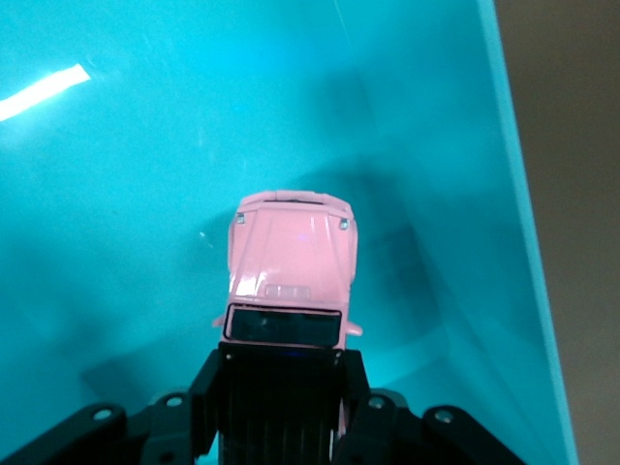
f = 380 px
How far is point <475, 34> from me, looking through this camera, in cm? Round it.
10 cm from the camera.
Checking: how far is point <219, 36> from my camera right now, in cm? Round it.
The depth is 17 cm.
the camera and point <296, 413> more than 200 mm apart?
nope
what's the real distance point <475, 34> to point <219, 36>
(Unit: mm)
The distance is about 120 mm.
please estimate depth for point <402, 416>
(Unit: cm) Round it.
I'd estimate 11 cm.
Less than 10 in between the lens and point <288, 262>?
yep
